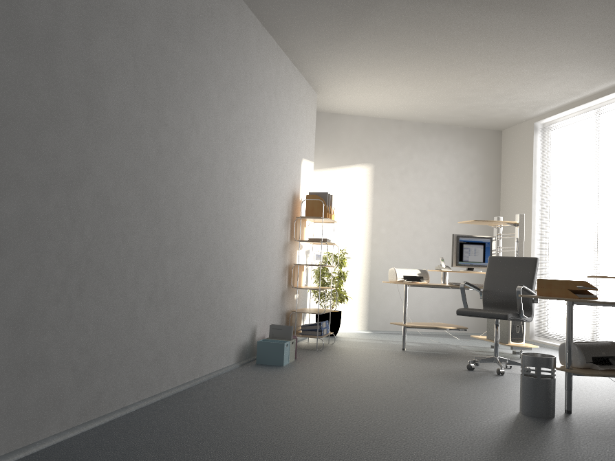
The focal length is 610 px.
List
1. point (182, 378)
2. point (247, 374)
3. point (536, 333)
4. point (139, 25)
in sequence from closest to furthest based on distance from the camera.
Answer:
1. point (139, 25)
2. point (182, 378)
3. point (247, 374)
4. point (536, 333)

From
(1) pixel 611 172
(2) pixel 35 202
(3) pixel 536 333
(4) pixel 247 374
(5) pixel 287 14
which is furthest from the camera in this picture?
(3) pixel 536 333

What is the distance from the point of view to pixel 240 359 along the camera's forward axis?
5167mm

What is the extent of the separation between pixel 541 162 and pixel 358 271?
2831 mm

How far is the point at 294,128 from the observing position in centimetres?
658

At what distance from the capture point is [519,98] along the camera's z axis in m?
7.31

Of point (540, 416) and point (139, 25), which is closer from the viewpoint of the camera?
point (139, 25)

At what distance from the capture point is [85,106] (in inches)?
115

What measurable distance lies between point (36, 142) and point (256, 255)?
3.02 metres

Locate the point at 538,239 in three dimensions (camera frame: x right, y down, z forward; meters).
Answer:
(3.04, 0.12, 8.02)

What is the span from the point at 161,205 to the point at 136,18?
1080 millimetres

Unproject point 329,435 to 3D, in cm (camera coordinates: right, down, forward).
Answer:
(11, 105, 312)

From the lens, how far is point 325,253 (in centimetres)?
828

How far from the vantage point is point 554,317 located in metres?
7.61

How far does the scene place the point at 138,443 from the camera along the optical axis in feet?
9.28

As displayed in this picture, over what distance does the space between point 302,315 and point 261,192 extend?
2130 millimetres

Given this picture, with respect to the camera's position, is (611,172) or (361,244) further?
(361,244)

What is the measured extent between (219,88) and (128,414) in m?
2.40

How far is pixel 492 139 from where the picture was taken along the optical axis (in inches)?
351

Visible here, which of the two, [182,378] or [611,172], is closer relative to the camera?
[182,378]

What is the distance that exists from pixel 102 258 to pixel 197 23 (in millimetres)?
1862

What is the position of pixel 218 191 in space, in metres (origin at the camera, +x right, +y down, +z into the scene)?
(-0.67, -0.29, 4.57)

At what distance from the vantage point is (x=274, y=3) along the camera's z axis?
4973 mm
